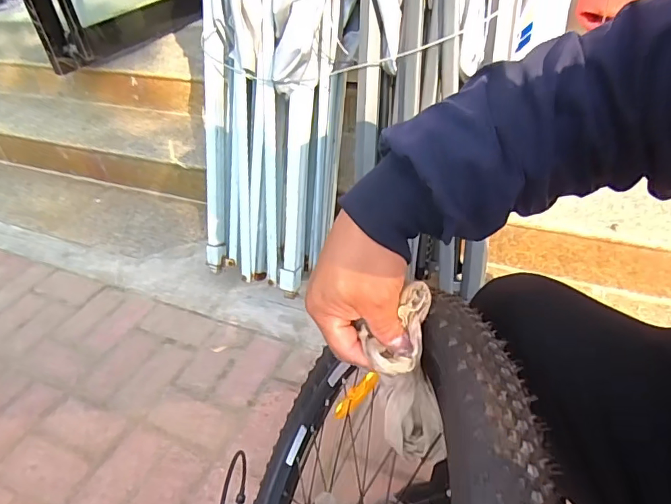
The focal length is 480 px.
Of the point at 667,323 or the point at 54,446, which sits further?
the point at 667,323

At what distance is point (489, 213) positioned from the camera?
1.199 ft

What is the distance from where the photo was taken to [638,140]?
0.318m

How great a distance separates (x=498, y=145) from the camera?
0.335 m

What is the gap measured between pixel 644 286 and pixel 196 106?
4.597ft

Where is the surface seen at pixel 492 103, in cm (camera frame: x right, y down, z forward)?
(11.2, -10.5, 34.2)

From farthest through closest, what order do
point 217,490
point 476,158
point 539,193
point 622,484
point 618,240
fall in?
point 618,240 → point 217,490 → point 622,484 → point 539,193 → point 476,158

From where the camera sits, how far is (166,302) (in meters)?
1.225

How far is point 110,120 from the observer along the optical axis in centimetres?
169.3

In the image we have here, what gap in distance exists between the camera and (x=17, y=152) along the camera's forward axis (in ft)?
5.652

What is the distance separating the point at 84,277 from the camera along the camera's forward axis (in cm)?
130.7

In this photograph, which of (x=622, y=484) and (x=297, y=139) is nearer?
(x=622, y=484)

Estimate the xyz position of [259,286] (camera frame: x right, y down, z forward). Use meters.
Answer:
(-0.194, 0.087, 1.231)

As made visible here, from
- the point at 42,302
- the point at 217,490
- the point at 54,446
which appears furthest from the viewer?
the point at 42,302

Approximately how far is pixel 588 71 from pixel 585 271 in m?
0.911

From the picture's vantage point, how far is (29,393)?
102.8 cm

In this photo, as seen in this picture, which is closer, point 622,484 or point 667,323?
point 622,484

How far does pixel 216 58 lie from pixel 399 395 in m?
0.871

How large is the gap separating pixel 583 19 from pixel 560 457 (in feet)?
3.402

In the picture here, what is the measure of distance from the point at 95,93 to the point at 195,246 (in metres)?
0.781

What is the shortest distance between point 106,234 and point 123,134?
0.384 metres

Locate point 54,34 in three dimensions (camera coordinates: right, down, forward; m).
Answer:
(-0.916, -0.710, 1.567)

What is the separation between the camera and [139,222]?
148.7 centimetres
